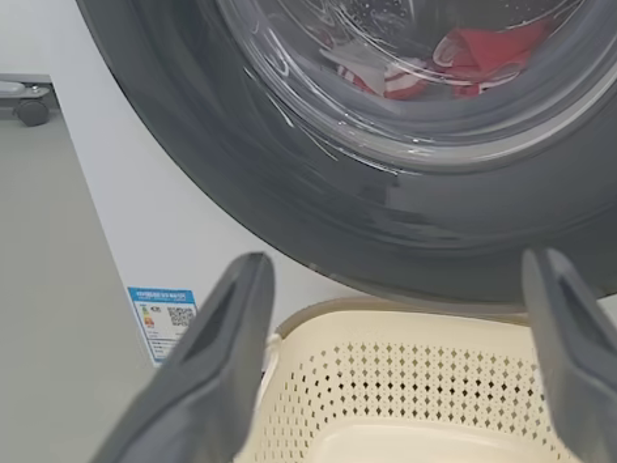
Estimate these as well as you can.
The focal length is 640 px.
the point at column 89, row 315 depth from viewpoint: 82 centimetres.
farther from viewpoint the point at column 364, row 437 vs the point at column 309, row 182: The point at column 364, row 437.
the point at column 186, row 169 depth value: 48 centimetres.
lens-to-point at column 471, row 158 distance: 44 centimetres.
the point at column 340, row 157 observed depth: 45 centimetres.
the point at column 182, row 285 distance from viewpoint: 61 centimetres.
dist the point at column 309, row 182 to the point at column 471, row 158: 12 centimetres.
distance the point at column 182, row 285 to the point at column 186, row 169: 17 centimetres.
